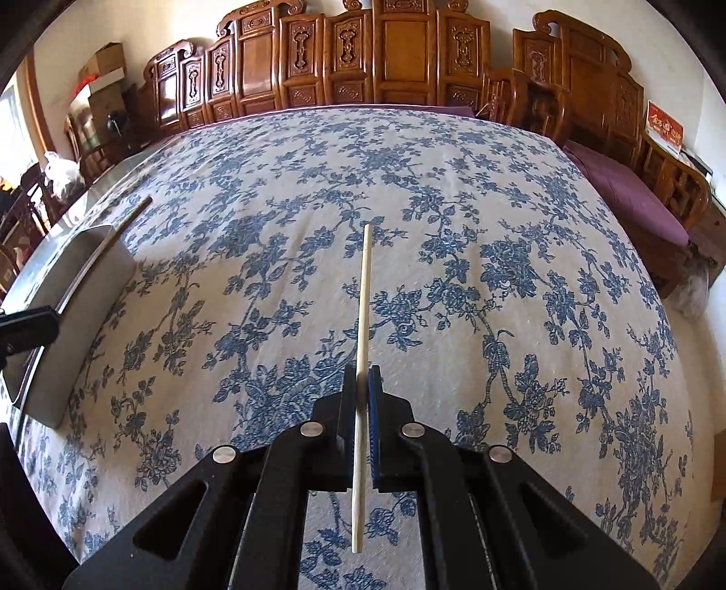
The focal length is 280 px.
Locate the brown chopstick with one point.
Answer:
(127, 220)

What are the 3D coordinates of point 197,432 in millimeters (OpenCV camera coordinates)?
(-94, 72, 129)

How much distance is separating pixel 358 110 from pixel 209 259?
0.48 meters

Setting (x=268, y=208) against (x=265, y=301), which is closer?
(x=265, y=301)

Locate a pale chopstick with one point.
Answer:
(363, 295)

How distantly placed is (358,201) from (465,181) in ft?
0.41

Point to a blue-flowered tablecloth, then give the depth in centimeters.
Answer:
(499, 272), 18.7 centimeters

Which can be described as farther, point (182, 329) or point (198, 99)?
point (198, 99)

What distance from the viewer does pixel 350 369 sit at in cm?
11.9

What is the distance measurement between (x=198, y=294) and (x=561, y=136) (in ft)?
2.60

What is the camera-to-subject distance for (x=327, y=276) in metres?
0.20

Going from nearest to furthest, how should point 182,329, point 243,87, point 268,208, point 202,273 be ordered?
point 182,329 < point 202,273 < point 268,208 < point 243,87

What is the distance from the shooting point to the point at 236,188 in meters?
0.30

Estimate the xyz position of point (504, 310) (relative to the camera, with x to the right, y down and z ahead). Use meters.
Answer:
(0.095, 0.003, 0.168)

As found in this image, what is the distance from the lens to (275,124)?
1.562 feet

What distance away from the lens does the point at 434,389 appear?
0.14 meters

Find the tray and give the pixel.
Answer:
(82,291)

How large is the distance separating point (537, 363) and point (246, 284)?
20.5 cm

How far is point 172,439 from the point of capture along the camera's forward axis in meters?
0.12

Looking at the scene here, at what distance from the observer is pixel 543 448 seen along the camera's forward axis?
11.2cm

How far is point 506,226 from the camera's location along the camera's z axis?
223 mm
